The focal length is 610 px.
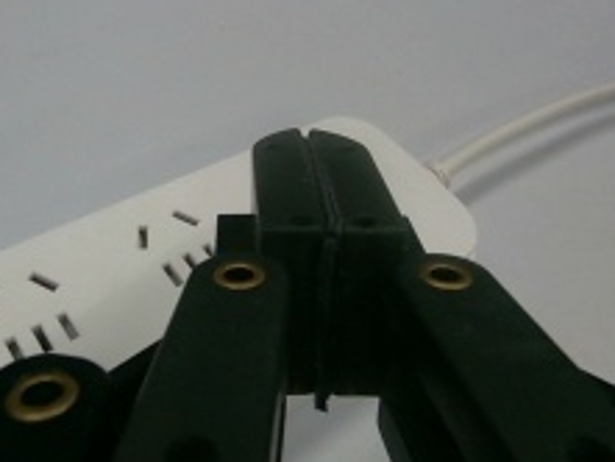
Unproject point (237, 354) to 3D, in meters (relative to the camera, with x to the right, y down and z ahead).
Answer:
(-0.008, 0.013, 0.064)

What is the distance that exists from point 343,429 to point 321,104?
5.77 inches

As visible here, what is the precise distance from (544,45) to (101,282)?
0.966 ft

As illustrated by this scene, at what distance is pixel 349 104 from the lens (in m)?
0.27

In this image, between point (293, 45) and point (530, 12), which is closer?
point (293, 45)

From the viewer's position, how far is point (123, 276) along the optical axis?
15.2 cm

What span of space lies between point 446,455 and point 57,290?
109 millimetres

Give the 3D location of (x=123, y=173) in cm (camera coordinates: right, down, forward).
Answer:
(-6.8, -2.1, 21.7)

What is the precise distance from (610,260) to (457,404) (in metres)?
0.21

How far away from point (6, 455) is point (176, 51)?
24.2 cm

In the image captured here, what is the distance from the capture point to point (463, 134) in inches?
10.92

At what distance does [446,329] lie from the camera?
7.0 centimetres

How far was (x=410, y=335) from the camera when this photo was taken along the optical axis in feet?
0.25

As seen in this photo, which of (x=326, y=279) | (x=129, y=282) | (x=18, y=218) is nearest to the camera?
(x=326, y=279)

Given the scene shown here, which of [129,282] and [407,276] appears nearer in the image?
[407,276]

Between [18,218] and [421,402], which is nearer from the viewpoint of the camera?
[421,402]

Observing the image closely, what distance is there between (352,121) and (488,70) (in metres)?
0.14

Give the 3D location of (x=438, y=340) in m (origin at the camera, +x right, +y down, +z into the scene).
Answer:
(0.014, 0.012, 0.069)

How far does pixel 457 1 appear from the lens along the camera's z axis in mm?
360

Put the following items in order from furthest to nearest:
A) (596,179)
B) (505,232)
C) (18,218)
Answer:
(596,179)
(505,232)
(18,218)

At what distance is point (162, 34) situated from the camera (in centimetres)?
27.7

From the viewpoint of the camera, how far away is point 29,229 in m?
0.19

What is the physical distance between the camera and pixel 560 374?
0.06m
